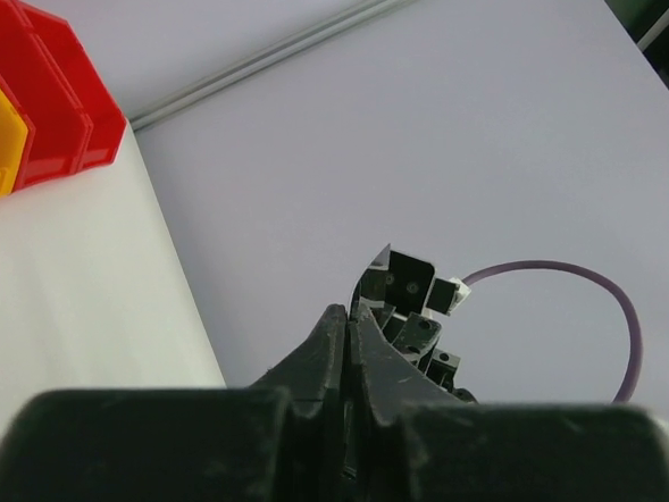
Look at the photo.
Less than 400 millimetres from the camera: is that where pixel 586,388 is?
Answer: No
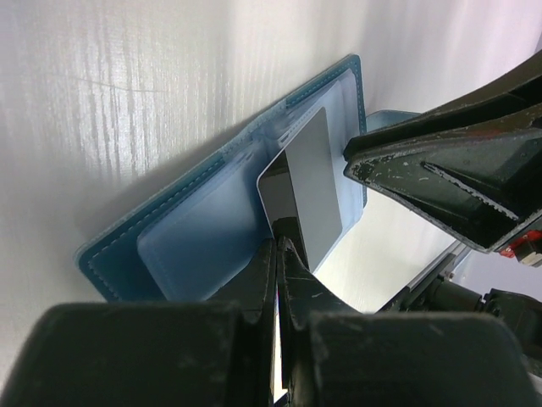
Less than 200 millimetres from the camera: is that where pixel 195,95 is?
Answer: Yes
